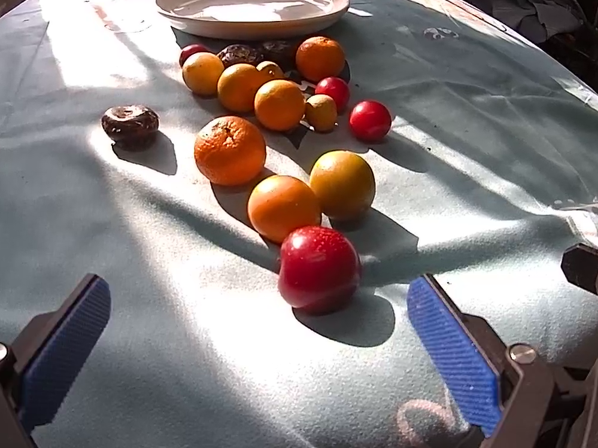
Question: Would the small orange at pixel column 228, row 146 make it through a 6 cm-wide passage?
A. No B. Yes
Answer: B.

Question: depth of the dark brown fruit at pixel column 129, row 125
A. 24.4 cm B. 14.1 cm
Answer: A.

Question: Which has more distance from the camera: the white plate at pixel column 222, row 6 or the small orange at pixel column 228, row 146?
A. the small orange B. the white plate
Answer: B.

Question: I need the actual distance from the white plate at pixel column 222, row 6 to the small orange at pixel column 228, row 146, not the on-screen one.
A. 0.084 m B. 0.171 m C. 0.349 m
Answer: C.

